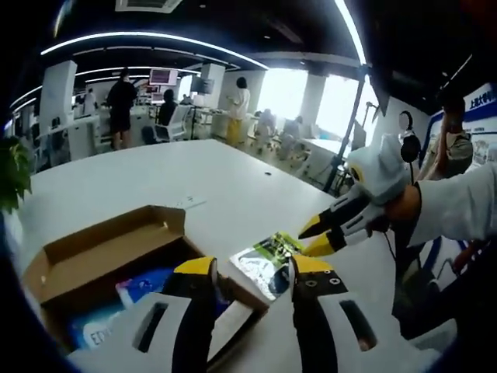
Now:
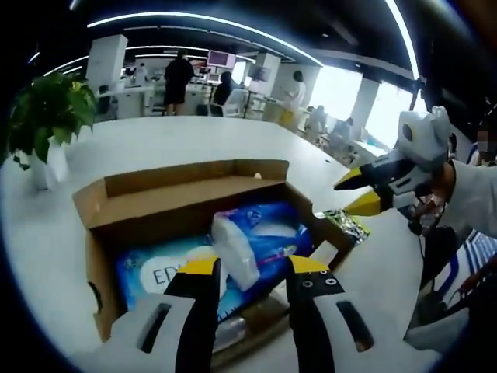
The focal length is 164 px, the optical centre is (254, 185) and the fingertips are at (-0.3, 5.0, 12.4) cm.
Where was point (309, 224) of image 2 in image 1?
[217, 281]
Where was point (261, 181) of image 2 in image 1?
[166, 235]
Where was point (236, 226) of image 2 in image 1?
[130, 299]
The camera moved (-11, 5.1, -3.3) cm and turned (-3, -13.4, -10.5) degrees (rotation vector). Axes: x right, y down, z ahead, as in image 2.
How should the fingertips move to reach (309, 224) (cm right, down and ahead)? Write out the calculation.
In image 1: (217, 281)
Lens distortion: too large to triangulate
Estimated depth ≈ 23.8 cm
Right of the camera ≈ 8.5 cm
Down from the camera ≈ 6.0 cm
From the fingertips = (right, down, depth) - fingertips = (8.5, 6.0, 23.8) - (-0.3, 5.0, 12.4) = (8.8, 1.0, 11.4) cm
Between the fingers? no
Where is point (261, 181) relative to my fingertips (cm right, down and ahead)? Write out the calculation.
In image 1: (166, 235)
Lens distortion: too large to triangulate
Estimated depth ≈ 28.5 cm
Right of the camera = (x - centre x) · depth / focal length = (261 - 254) · 28.5 / 164 = 1.2 cm
Down from the camera = (y - centre y) · depth / focal length = (181 - 185) · 28.5 / 164 = -0.7 cm
From the fingertips = (right, down, depth) - fingertips = (1.2, -0.7, 28.5) - (-0.3, 5.0, 12.4) = (1.5, -5.7, 16.1) cm
Between the fingers? no
